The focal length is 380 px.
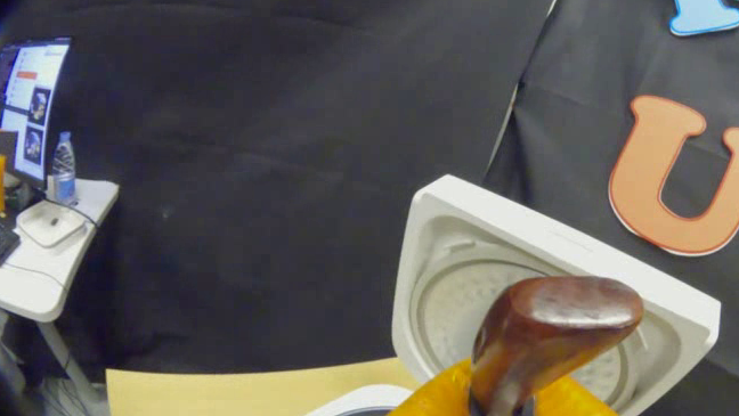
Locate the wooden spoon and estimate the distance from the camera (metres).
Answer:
(546,334), 0.064 metres

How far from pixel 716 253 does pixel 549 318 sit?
0.656 metres

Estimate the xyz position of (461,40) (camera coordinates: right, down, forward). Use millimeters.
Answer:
(185, -447, 763)

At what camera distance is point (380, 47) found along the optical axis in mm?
903

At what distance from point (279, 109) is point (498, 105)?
1.757 ft

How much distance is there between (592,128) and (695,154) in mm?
225

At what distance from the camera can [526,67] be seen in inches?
29.00

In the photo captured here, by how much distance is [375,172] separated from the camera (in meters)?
0.980

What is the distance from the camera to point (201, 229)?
873 mm

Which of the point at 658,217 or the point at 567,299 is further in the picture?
the point at 658,217

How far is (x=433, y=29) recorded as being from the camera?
2.651 ft

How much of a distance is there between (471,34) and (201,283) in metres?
0.976

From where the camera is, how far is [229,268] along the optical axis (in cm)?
94.2

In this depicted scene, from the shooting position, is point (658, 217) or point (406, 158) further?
point (406, 158)

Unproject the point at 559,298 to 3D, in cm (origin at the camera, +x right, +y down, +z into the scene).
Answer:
(3.9, 2.2, 6.8)

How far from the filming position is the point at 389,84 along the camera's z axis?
913mm

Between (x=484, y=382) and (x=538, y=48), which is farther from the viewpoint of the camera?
(x=538, y=48)

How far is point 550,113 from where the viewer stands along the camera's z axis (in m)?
0.698
